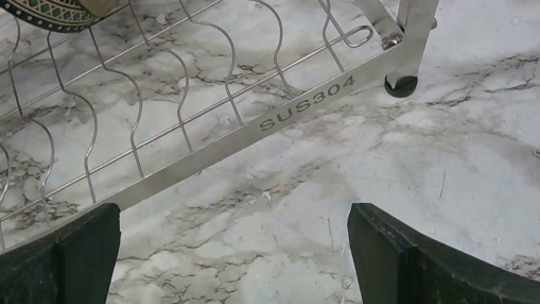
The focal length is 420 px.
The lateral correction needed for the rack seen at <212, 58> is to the left.
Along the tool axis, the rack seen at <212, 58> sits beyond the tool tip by 21.1cm.
